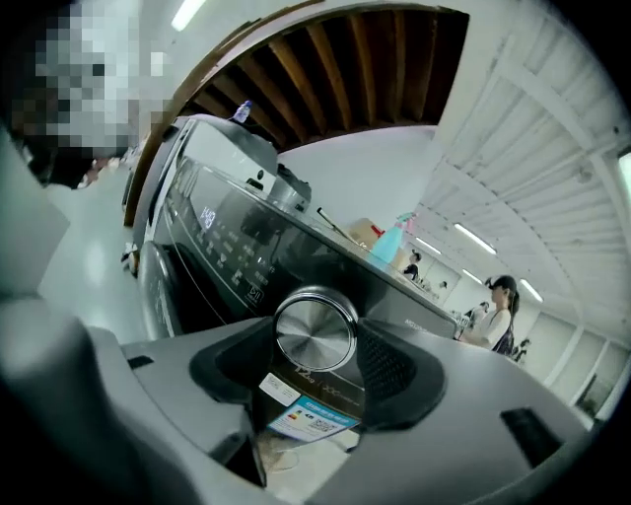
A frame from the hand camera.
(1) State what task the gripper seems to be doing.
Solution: It seems to be gripping or turning the control knob on an appliance.
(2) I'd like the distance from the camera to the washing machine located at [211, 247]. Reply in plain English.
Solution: Close to 5.9 in.
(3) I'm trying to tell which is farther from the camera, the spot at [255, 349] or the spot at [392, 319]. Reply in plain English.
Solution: The spot at [392, 319] is the farther one.
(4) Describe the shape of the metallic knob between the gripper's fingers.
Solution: It is round, with a flat circular face.
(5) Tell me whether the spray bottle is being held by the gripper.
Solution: No, it isn't.
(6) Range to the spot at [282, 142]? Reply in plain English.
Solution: Roughly 65.8 in from the viewpoint.
